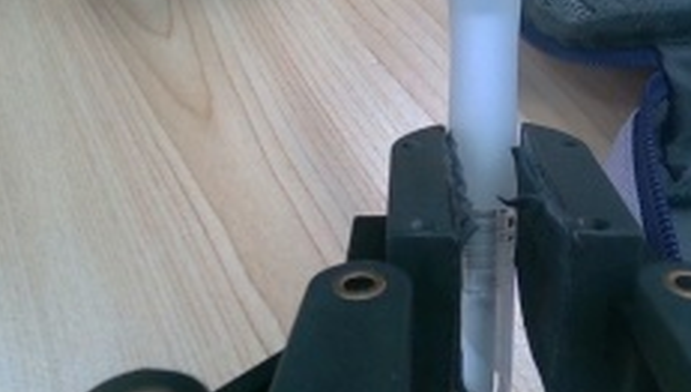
The camera is separated from point (653,64) by 6 inches.
By my estimate, point (414,163) is 4 inches from the camera.
Measured from the camera, point (106,336) is 7 inches away.
The camera is separated from point (189,58) by 8 inches.
Going straight from point (566,228) to point (414,163) covers 1 inch.
The distance from point (106,336) to point (393,64) is 4 inches.
